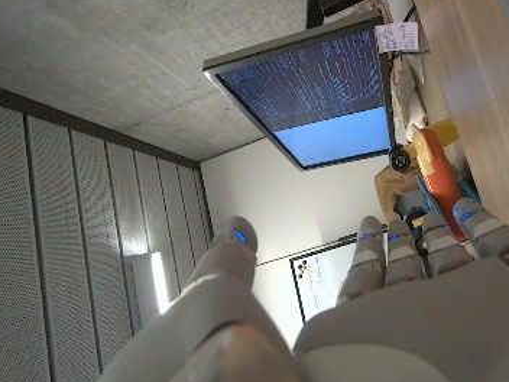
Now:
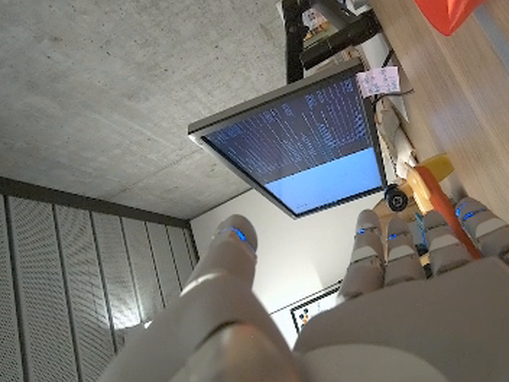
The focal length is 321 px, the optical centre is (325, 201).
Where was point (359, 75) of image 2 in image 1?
[377, 28]
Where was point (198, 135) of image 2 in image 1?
[213, 72]
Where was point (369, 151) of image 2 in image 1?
[381, 110]
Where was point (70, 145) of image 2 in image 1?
[87, 71]
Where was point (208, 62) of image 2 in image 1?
[229, 0]
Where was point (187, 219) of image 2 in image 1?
[197, 161]
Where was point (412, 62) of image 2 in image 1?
[432, 21]
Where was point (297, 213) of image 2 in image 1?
[304, 165]
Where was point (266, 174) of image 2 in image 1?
[277, 121]
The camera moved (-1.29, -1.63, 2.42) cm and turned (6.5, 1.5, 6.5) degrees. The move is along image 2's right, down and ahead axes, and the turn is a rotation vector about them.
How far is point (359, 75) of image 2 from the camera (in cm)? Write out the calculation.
Same point in image 1: (377, 28)
Lens distortion: small, but non-square pixels can throw off triangulation
Depth ≈ 61.0 cm
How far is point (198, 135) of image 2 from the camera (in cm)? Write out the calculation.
Same point in image 1: (213, 72)
Lens distortion: small, but non-square pixels can throw off triangulation
Depth ≈ 65.6 cm
